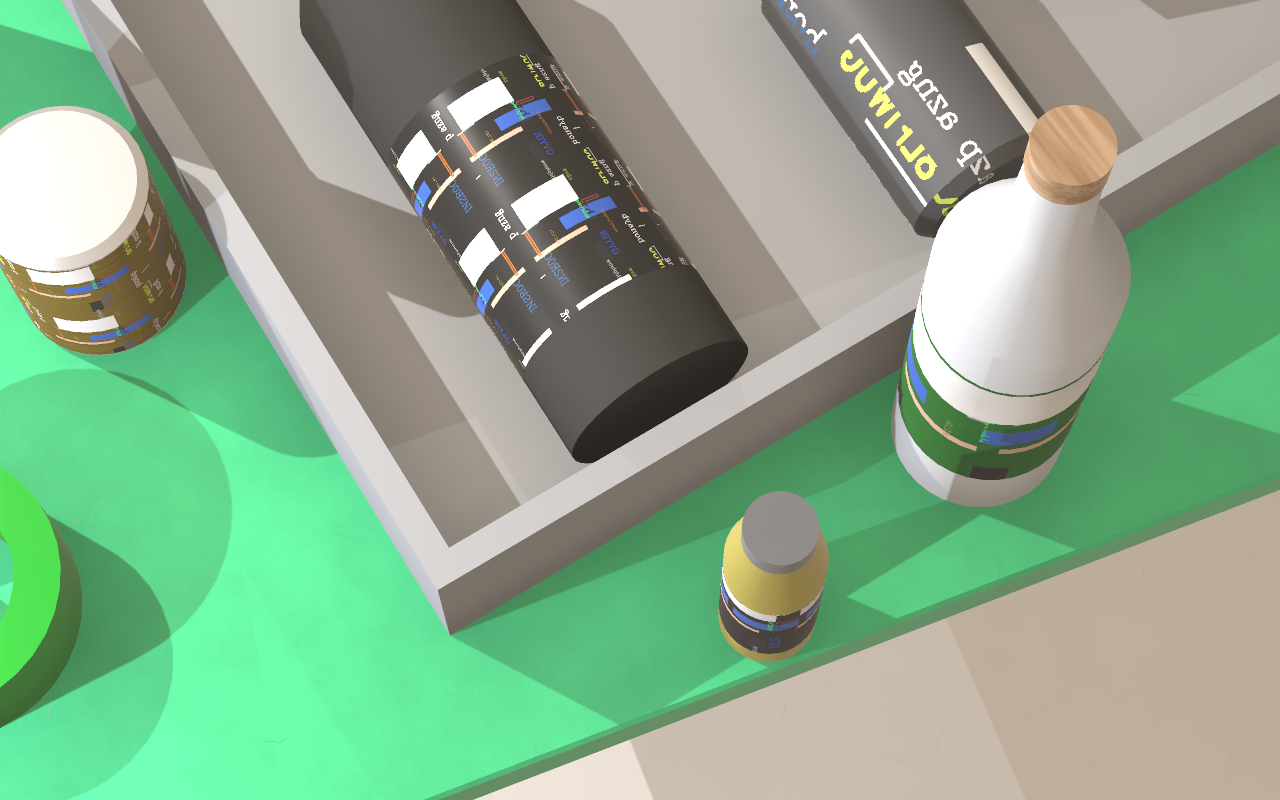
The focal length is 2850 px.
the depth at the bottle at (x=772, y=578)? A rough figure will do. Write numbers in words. Four feet.
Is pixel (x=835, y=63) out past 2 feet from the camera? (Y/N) Y.
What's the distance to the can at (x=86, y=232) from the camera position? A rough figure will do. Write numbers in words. Four feet.
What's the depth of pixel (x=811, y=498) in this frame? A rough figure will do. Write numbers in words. Four feet.
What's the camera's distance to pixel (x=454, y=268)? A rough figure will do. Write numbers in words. Four feet.
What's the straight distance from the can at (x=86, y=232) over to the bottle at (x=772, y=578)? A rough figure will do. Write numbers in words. One foot.
